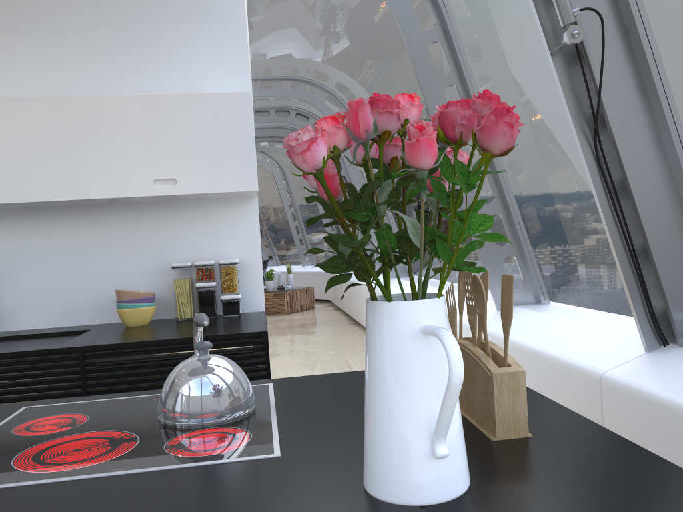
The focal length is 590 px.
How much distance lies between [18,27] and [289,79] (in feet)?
13.8

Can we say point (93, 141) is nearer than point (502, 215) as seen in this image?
Yes

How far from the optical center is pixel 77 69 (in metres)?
3.26

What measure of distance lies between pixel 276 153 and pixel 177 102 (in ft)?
30.8

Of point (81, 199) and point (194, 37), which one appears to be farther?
point (194, 37)

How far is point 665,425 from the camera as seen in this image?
2002 millimetres

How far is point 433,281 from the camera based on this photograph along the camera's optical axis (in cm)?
637

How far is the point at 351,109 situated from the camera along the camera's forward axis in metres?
0.82

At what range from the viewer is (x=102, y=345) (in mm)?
2520

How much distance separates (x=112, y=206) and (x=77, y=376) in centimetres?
112

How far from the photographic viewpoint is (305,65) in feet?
21.8

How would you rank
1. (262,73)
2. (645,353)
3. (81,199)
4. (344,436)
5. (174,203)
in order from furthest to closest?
1. (262,73)
2. (174,203)
3. (81,199)
4. (645,353)
5. (344,436)

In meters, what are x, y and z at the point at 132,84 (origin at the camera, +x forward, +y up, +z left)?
(3.30, 0.96, 1.17)

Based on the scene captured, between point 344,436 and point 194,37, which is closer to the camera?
point 344,436

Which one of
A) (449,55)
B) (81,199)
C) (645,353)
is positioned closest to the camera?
(645,353)

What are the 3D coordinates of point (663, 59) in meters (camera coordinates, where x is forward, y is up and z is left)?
(2.19, 0.73, -1.19)

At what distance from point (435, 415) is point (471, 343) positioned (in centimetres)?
49

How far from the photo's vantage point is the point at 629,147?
228 cm

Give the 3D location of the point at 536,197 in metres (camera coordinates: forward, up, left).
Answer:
(3.50, 0.35, -1.16)

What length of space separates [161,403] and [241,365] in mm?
1311

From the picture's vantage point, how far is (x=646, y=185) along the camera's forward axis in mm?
2294

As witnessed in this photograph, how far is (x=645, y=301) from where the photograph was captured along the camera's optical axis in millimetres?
2377

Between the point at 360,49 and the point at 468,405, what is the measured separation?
487cm
